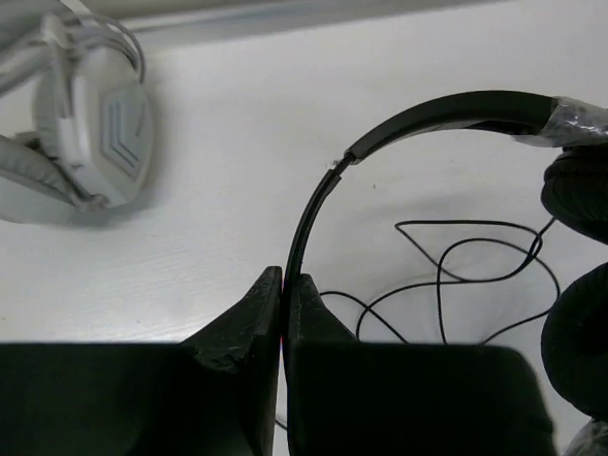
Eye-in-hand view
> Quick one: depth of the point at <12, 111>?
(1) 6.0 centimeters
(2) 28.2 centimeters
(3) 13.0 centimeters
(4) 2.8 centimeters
2
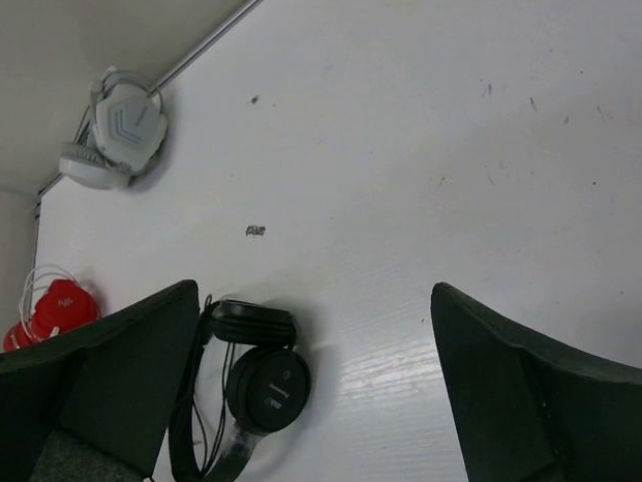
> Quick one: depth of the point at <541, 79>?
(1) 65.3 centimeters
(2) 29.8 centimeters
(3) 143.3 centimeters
2
